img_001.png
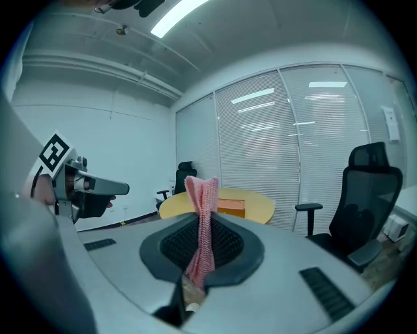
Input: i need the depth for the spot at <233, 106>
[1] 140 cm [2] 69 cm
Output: [1]
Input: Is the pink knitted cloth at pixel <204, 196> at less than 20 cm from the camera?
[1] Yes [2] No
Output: [1]
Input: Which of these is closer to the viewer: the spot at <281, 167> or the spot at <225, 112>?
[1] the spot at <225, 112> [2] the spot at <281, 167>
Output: [2]
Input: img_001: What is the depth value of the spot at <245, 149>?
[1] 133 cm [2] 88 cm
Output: [1]
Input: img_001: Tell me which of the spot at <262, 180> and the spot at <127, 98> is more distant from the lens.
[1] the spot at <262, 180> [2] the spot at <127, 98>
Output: [2]
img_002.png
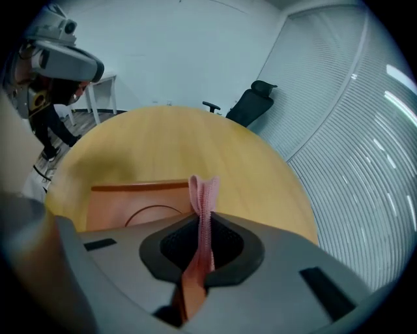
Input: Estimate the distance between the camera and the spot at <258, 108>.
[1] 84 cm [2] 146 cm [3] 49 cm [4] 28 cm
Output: [1]
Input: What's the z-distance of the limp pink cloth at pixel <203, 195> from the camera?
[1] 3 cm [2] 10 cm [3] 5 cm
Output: [2]
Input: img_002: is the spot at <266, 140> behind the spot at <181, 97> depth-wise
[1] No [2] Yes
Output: [1]
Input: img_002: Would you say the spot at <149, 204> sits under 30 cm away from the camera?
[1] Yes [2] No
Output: [1]
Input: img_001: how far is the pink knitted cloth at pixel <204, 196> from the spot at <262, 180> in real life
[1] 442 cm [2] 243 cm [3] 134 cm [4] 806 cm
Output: [3]
